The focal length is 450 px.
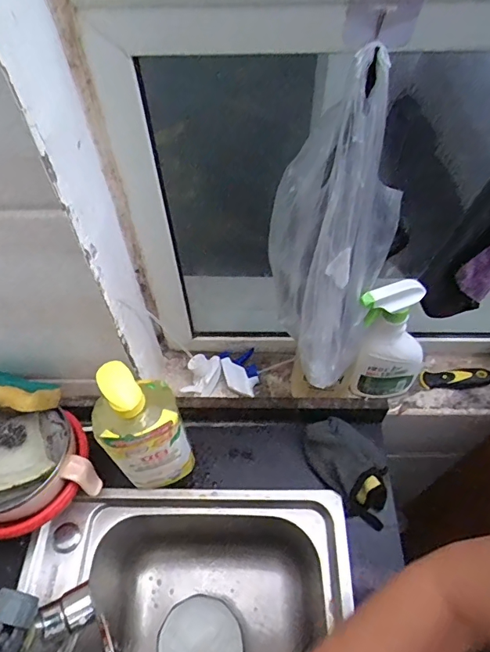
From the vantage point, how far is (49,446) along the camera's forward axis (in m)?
0.602

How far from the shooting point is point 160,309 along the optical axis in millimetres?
658

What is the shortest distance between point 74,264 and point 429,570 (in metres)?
0.413

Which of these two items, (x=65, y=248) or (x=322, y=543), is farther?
(x=322, y=543)

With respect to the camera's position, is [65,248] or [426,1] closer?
[426,1]

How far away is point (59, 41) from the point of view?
1.185 ft

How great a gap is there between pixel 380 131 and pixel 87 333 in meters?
0.384

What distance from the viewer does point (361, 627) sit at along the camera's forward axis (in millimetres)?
375

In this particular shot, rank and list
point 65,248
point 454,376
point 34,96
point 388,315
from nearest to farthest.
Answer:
1. point 34,96
2. point 65,248
3. point 388,315
4. point 454,376

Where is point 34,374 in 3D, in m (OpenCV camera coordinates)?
(-0.287, 0.067, 0.611)

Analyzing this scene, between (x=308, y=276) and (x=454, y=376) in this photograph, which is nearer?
(x=308, y=276)

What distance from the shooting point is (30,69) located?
316 millimetres

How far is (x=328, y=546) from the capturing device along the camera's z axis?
1.927ft

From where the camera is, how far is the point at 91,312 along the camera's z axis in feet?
1.631

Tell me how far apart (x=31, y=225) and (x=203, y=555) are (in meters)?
0.601

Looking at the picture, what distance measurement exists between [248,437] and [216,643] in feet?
0.947

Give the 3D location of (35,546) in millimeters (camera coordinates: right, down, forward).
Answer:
(-276, 290, 591)

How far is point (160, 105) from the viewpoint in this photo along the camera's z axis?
2.224ft

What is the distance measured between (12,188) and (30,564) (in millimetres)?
488

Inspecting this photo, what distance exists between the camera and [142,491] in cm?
62.8

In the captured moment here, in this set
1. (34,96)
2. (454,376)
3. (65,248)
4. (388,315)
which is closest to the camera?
(34,96)

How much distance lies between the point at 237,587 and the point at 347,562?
0.248m

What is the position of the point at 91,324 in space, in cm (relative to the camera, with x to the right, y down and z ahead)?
(-17.7, -0.1, 51.8)
